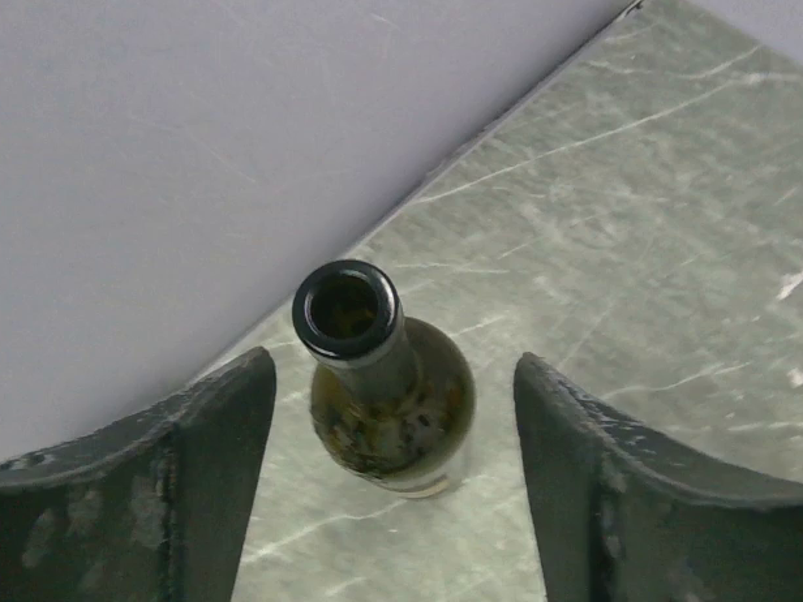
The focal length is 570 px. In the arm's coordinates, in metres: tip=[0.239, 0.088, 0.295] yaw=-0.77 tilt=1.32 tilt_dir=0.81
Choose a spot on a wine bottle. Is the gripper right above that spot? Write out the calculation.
Wine bottle: at (400, 459)
Going straight down, the gripper lands at: (407, 419)
Error right in the image ≈ -0.003 m
Error up in the image ≈ -0.013 m
Image right, in the arm's axes = (cos(yaw), sin(yaw)) = (cos(-0.77), sin(-0.77)) = (0.718, -0.696)
Image up, in the arm's axes = (-sin(yaw), cos(yaw)) = (0.696, 0.718)
Move = error right · image right + error up · image up = -0.003 · (0.718, -0.696) + (-0.013) · (0.696, 0.718) = (-0.011, -0.007) m
New position = tip + move = (0.239, 0.088) + (-0.011, -0.007) = (0.228, 0.081) m
Distance to move = √((-0.011)² + (-0.007)²) = 0.013 m
Lined up (within 0.02 m)? 0.013 < 0.02, so yes
